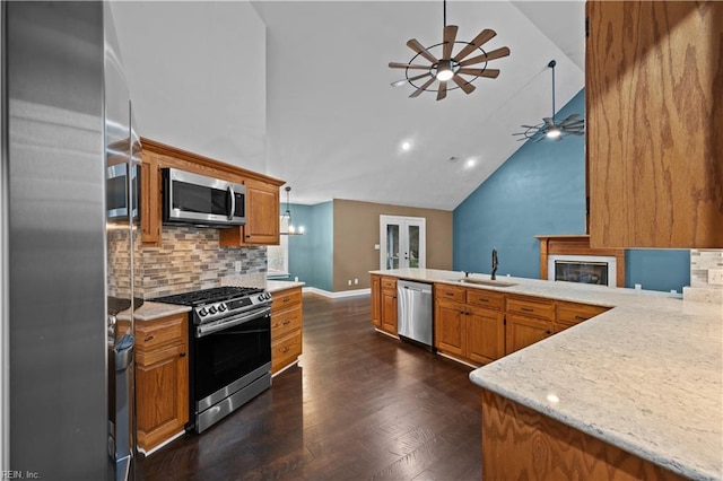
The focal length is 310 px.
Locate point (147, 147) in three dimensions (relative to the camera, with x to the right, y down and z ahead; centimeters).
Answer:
(-150, -65, 218)

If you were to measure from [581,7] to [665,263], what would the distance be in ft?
14.7

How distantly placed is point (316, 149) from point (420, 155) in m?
2.24

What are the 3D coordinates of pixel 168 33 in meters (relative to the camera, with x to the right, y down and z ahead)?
(-1.45, -1.56, 2.34)

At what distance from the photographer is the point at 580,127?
15.4ft

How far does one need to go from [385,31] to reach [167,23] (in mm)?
2235

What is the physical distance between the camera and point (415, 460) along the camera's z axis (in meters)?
1.92

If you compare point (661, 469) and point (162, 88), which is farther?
point (162, 88)

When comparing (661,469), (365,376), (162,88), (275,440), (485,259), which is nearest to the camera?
(661,469)

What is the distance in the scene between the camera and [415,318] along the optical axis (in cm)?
383

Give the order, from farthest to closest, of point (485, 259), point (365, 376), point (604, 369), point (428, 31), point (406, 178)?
1. point (485, 259)
2. point (406, 178)
3. point (428, 31)
4. point (365, 376)
5. point (604, 369)

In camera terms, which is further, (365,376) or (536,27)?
(536,27)

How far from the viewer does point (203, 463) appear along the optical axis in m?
1.91

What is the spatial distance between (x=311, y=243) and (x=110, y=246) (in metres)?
7.59

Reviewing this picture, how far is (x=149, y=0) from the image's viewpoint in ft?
6.99

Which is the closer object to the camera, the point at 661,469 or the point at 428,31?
the point at 661,469

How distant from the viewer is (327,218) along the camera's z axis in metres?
7.47

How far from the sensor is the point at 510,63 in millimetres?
4766

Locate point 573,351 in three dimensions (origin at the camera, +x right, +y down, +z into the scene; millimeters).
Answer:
(870, 457, 1276)

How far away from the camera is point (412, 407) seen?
2.51 metres

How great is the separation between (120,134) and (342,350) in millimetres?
3533

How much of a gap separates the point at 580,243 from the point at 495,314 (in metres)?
4.39

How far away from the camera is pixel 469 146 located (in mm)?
6648
